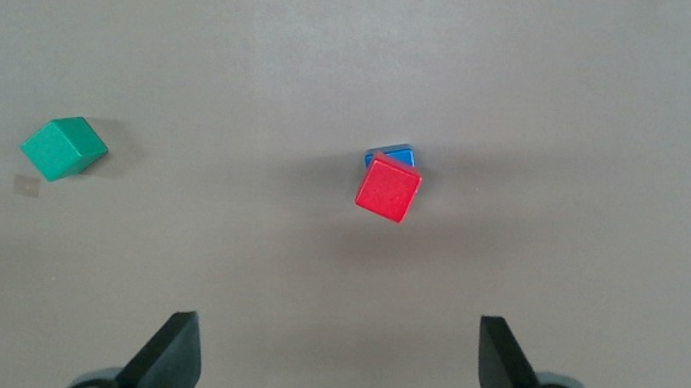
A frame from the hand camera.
Question: For alignment with the red block, what lateral step should the arm take? Tell me briefly.
Answer: Just about 2.7 cm right.

Question: If we only count the gripper's forward direction, how far is the red block from the fingertips? Tell me briefly.
Answer: 28.4 cm along the approach axis.

